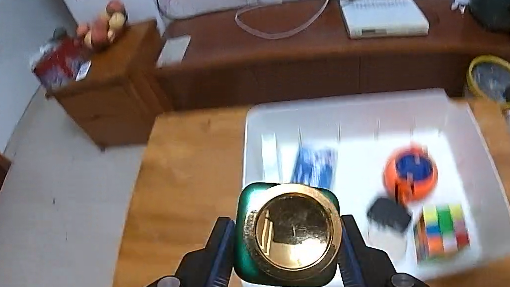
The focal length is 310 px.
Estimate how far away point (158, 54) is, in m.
1.211
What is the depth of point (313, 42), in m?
1.065
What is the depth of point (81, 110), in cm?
115.1
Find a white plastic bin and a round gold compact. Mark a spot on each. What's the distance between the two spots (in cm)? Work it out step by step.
White plastic bin: pixel (366, 127), depth ≈ 43.6 cm
Round gold compact: pixel (294, 230), depth ≈ 9.2 cm
Gap across the image ≈ 13.0 cm
Depth gap = 43.6 - 9.2 = 34.4 cm
Straight-line distance = √(gap across the image² + depth gap²) = √(13.0² + 34.4²) = 36.8 cm
